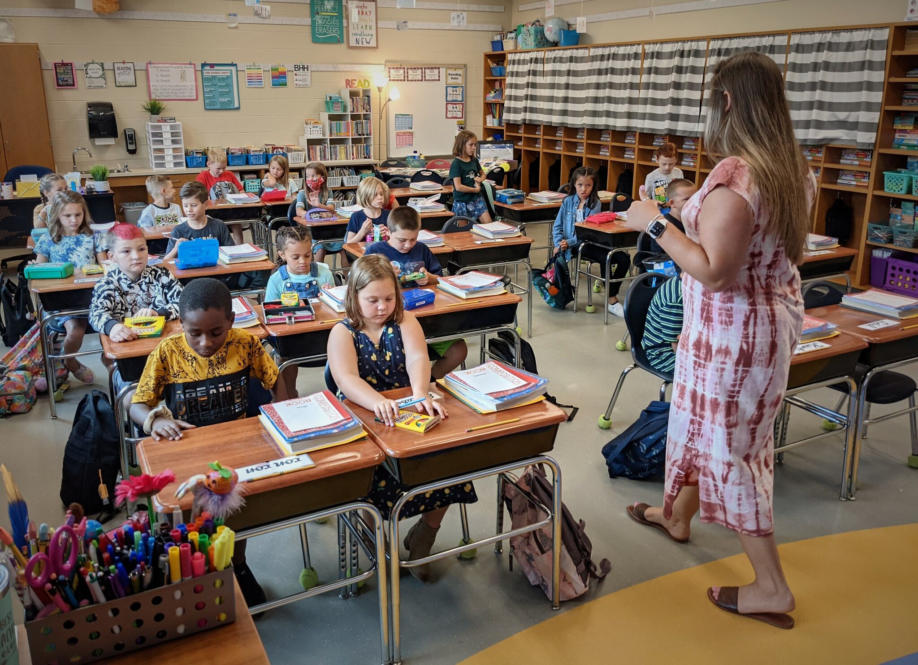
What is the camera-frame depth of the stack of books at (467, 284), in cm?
373.8
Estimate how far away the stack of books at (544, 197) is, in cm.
688.1
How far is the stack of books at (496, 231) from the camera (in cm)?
515.6
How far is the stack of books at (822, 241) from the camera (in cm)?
484.8
